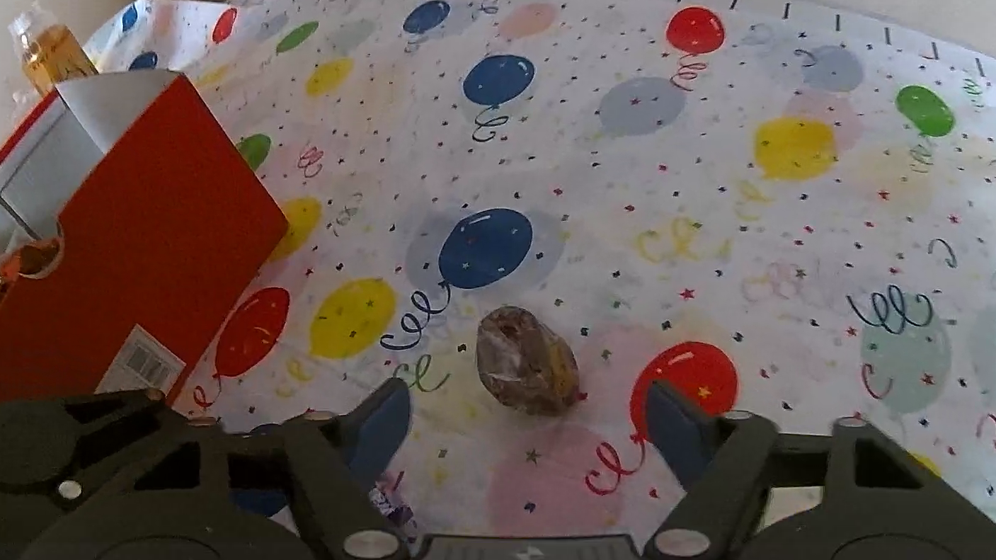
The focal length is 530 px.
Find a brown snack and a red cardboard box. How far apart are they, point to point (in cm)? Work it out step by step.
Brown snack: pixel (527, 366), depth ≈ 16.2 cm
Red cardboard box: pixel (122, 165), depth ≈ 16.8 cm
Gap in the image plane ≈ 18.1 cm
Depth gap = 16.8 - 16.2 = 0.6 cm
Distance = sqrt(gap in the image plane^2 + depth gap^2) = sqrt(18.1^2 + 0.6^2) = 18.1 cm
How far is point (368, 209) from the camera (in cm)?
26.0
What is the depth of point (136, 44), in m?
0.487
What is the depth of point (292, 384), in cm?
20.6
